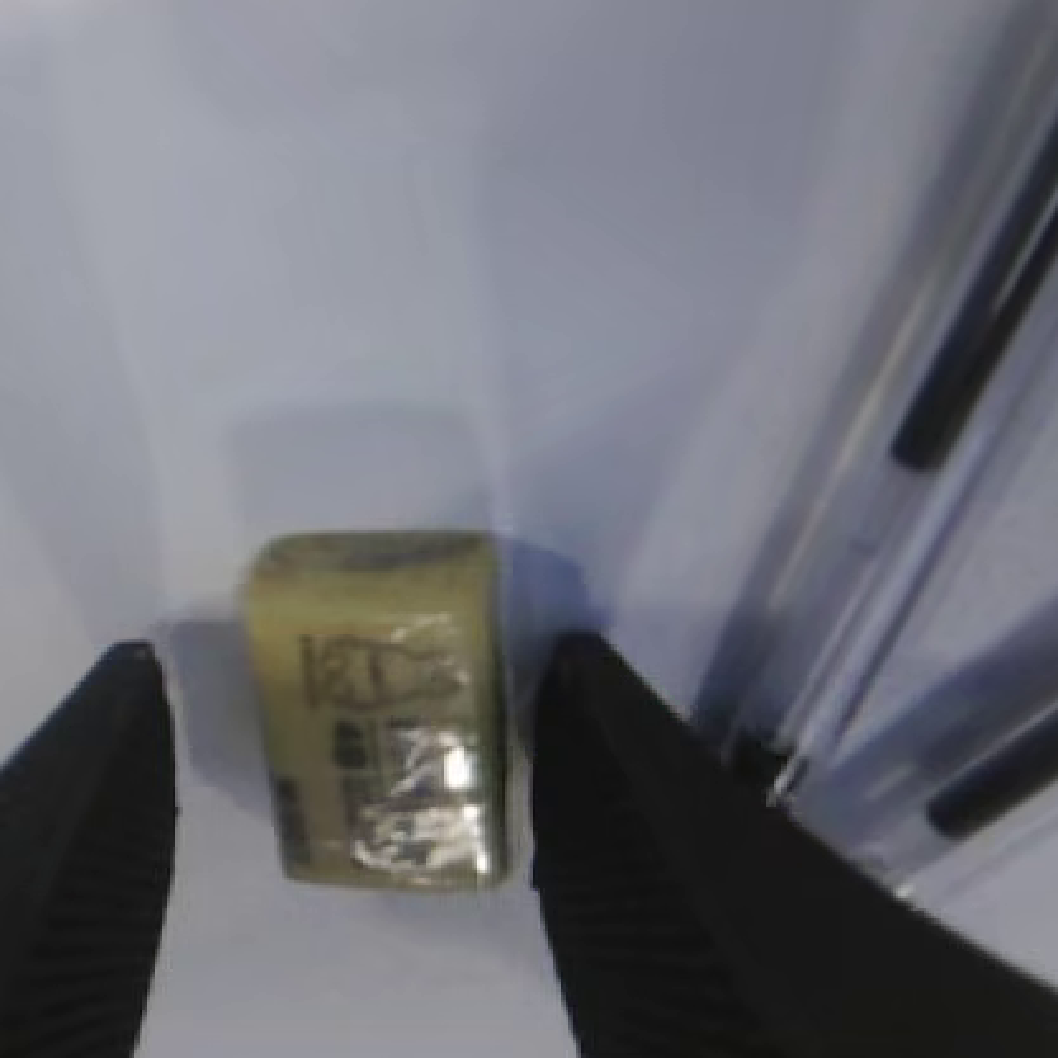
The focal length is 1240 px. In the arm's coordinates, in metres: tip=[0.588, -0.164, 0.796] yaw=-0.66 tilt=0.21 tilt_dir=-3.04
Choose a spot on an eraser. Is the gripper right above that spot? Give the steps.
Eraser: pixel (381, 719)
Going straight down, the gripper lands at: (348, 675)
Error right in the picture ~ 0.004 m
Error up in the picture ~ 0.003 m
Picture right, in the arm's axes = (cos(yaw), sin(yaw)) = (cos(-0.66), sin(-0.66)) = (0.790, -0.613)
Picture up, in the arm's axes = (-sin(yaw), cos(yaw)) = (0.613, 0.790)
Move = error right * picture right + error up * picture up = 0.004 * (0.790, -0.613) + 0.003 * (0.613, 0.790) = (0.005, 0.000) m
Goal = tip + move = (0.588, -0.164) + (0.005, 0.000) = (0.593, -0.164) m
Distance to move = sqrt(0.005**2 + 0.000**2) = 0.005 m
Lined up (within 0.02 m)? 0.005 < 0.02, so yes
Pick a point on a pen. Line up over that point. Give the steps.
Pen: pixel (990, 361)
Going straight down, the gripper lands at: (348, 675)
Error right in the picture ~ 0.051 m
Error up in the picture ~ 0.036 m
Picture right, in the arm's axes = (cos(yaw), sin(yaw)) = (cos(-0.66), sin(-0.66)) = (0.790, -0.613)
Picture up, in the arm's axes = (-sin(yaw), cos(yaw)) = (0.613, 0.790)
Move = error right * picture right + error up * picture up = 0.051 * (0.790, -0.613) + 0.036 * (0.613, 0.790) = (0.062, -0.003) m
Goal = tip + move = (0.588, -0.164) + (0.062, -0.003) = (0.650, -0.167) m
Distance to move = sqrt(0.062**2 + (-0.003)**2) = 0.062 m
Lined up before the move (within 0.02 m)? 0.062 >= 0.02, so no
